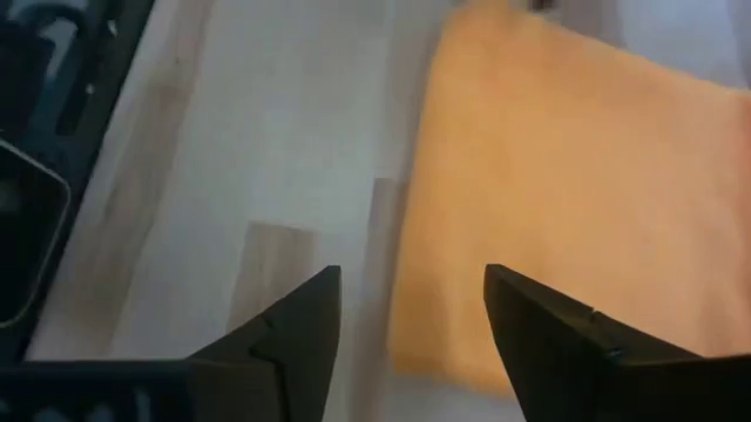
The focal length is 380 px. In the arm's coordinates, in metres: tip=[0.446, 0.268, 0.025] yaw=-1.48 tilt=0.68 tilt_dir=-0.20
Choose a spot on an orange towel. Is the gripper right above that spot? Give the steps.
Orange towel: at (580, 186)
Where the gripper would land: (383, 288)
Gap right in the picture ≈ 0.098 m
Gap up in the picture ≈ 0.049 m
Picture right, in the arm's axes = (cos(yaw), sin(yaw)) = (cos(-1.48), sin(-1.48)) = (0.091, -0.996)
Picture up, in the arm's axes = (-sin(yaw), cos(yaw)) = (0.996, 0.091)
Move = gap right * picture right + gap up * picture up = 0.098 * (0.091, -0.996) + 0.049 * (0.996, 0.091) = (0.058, -0.093) m
Goal = tip + move = (0.446, 0.268) + (0.058, -0.093) = (0.504, 0.175) m
Distance to move = sqrt(0.058^2 + (-0.093)^2) = 0.110 m
Lined up (within 0.02 m)? 0.110 >= 0.02, so no
